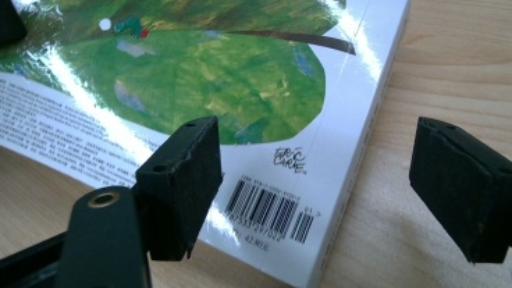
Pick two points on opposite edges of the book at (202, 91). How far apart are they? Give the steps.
Actual span: about 15.6 cm
Endpoints: (28, 34), (365, 146)
Apparent span = sqrt((365 - 28)^2 + (146 - 34)^2) = 355 px
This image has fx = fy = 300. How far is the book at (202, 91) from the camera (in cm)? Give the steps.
Depth = focal length * actual span / apparent span = 300 * 15.6 / 355 = 13.2 cm
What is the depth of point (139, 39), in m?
0.133
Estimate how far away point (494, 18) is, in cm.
17.4
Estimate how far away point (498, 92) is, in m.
0.142
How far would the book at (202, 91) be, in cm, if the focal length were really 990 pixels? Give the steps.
Depth = focal length * actual span / apparent span = 990 * 15.6 / 355 = 43.5 cm
